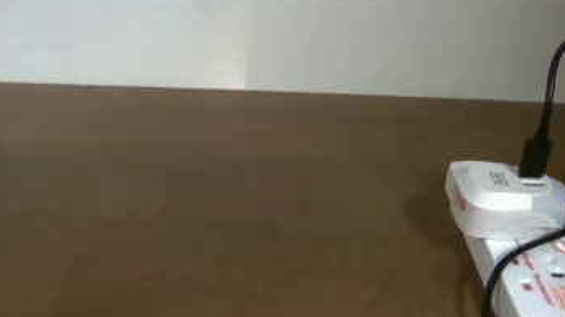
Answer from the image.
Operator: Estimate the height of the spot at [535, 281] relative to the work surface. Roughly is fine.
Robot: Roughly 3 cm
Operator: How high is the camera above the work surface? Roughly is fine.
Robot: Roughly 25 cm
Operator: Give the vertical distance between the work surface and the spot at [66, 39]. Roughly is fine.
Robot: Roughly 6 cm
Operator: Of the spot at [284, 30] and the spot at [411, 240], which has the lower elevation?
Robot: The spot at [411, 240]
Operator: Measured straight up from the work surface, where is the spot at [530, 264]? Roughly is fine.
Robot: Roughly 3 cm
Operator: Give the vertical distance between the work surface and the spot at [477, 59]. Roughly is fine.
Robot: Roughly 5 cm
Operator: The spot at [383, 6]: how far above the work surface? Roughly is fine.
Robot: Roughly 11 cm
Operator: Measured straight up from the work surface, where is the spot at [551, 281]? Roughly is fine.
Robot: Roughly 3 cm
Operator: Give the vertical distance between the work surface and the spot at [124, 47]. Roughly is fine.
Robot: Roughly 5 cm
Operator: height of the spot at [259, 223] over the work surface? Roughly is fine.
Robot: Roughly 0 cm
